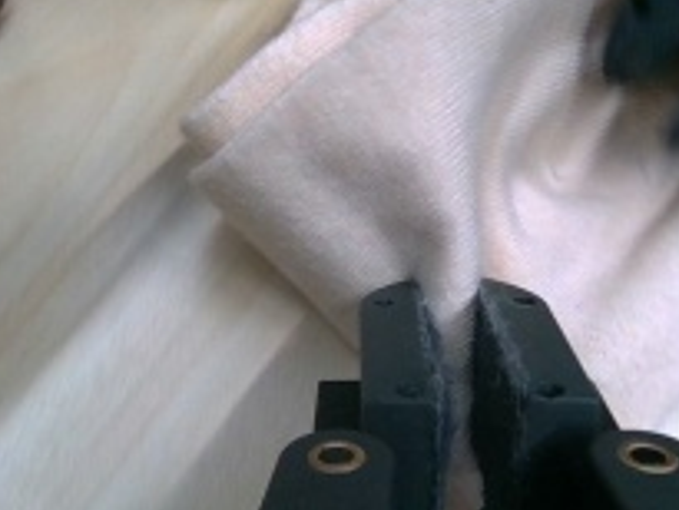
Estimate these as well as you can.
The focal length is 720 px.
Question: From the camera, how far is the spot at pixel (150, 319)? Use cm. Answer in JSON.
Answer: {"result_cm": 11.5}

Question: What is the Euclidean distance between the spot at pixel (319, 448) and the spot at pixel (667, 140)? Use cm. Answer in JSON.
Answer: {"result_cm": 6.7}

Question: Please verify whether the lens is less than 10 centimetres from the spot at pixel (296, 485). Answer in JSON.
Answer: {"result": true}

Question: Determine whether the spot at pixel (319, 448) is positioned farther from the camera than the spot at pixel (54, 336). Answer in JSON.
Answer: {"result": false}

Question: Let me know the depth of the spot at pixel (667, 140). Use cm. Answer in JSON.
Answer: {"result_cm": 9.9}

